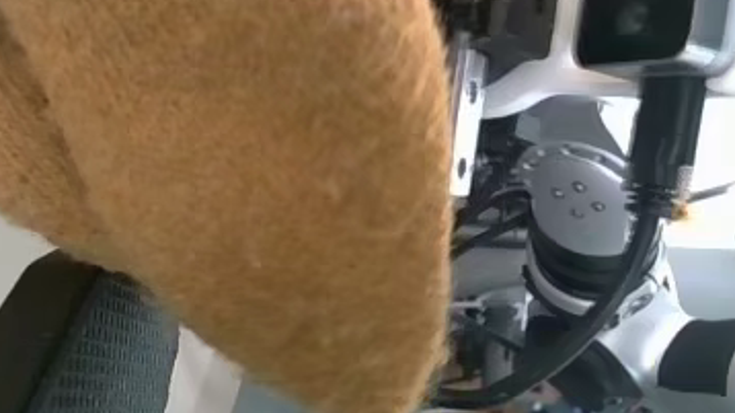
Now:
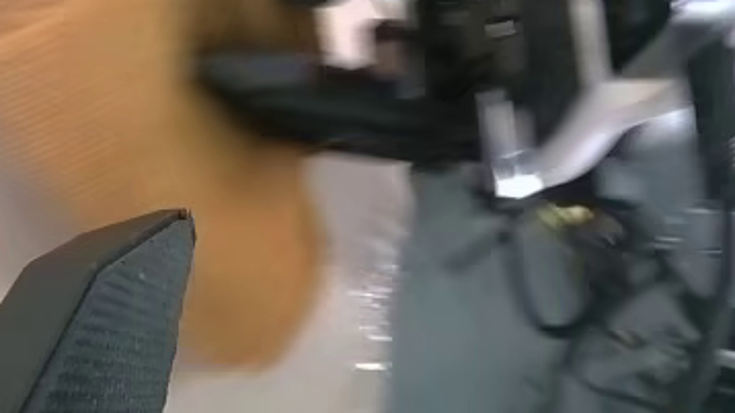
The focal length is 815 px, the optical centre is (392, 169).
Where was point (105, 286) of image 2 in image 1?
on the gripper
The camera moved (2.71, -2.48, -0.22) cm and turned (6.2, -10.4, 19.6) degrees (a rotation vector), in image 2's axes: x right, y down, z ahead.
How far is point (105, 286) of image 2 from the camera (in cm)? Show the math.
In image 1: it moves with the camera, so can't triangulate
Depth ≈ 7.7 cm
